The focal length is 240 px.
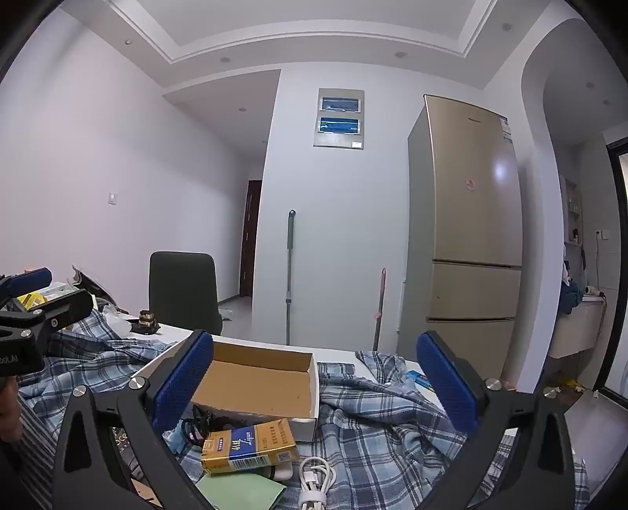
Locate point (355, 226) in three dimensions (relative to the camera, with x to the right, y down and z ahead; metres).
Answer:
(0.258, -0.215, 1.440)

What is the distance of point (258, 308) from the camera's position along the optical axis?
151.7cm

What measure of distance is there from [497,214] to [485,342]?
0.595 metres

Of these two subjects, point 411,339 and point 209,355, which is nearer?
point 209,355

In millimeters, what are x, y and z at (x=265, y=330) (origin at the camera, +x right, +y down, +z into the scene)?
(-311, 444, 1513)

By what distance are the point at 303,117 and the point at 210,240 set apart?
7.534ft

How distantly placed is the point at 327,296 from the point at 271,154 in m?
1.004

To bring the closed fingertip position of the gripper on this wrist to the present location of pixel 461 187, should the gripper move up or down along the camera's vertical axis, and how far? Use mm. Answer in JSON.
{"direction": "up", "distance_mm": 362}

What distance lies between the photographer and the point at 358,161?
1427mm

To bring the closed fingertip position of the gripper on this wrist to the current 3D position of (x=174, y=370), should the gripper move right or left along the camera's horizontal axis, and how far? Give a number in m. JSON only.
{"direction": "left", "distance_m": 0.054}

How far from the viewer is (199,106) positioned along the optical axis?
6.599 ft

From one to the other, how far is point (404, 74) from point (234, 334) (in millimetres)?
3047

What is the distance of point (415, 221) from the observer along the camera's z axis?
1.228 metres

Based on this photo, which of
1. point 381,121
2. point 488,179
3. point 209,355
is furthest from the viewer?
point 381,121

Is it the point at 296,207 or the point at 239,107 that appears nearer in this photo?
the point at 296,207

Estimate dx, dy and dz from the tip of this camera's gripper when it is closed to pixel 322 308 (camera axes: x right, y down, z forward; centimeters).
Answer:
(5.6, 25.0, 134.2)

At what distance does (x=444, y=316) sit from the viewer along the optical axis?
2.983 ft

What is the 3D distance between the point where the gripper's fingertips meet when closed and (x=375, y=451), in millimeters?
205

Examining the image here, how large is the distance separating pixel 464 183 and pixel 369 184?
64.7 centimetres

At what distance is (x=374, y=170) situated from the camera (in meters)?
1.416

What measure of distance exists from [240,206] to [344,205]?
3053 millimetres

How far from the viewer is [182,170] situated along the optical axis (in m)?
2.322

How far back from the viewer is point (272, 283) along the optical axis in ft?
4.939

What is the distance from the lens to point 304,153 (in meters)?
1.469

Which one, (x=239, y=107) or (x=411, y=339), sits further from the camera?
(x=239, y=107)

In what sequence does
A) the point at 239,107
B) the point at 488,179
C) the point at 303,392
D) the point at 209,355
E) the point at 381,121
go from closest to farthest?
1. the point at 209,355
2. the point at 303,392
3. the point at 488,179
4. the point at 381,121
5. the point at 239,107

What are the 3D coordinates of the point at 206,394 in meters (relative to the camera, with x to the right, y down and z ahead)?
(-0.154, 0.192, 0.287)
